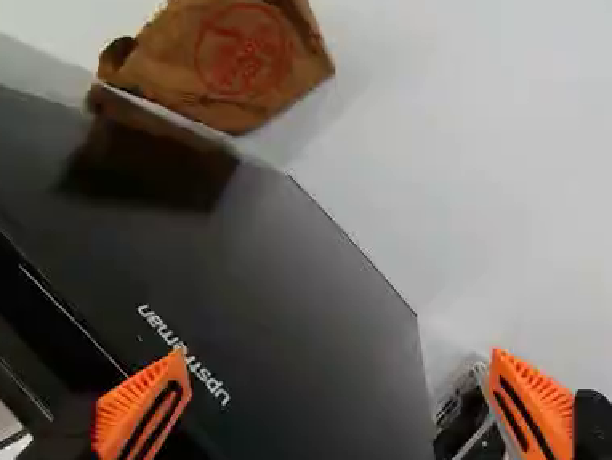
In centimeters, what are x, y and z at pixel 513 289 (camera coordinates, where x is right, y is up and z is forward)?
(48.0, -13.7, 84.0)

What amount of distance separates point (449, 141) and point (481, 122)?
0.079 meters

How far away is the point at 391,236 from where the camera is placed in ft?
2.981

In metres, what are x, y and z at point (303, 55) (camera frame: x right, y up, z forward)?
(-0.001, 0.360, 0.852)

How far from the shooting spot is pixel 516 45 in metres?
0.840

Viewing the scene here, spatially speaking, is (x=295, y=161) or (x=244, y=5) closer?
(x=244, y=5)

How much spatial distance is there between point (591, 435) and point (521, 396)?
28 mm

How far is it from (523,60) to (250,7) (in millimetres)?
575

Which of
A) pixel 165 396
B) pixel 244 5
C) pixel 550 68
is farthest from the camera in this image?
pixel 550 68

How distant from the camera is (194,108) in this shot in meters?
0.850

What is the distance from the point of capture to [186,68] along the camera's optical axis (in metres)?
0.768

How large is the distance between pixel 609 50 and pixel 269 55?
2.326 feet

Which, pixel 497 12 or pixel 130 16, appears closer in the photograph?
pixel 497 12

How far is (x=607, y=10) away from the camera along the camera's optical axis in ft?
2.606

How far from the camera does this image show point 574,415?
11.7 centimetres

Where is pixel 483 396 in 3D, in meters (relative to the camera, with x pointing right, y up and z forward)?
(0.381, -0.358, 0.761)

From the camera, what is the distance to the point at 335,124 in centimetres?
94.0

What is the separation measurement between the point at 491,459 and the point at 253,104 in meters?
0.848

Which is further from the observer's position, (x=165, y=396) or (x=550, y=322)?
(x=550, y=322)

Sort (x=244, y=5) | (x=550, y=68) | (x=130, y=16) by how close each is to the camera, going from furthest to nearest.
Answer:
(x=130, y=16) → (x=550, y=68) → (x=244, y=5)

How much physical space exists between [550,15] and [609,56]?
0.153 metres

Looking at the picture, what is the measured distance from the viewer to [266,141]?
989 mm

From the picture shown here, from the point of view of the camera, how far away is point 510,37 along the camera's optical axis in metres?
0.843
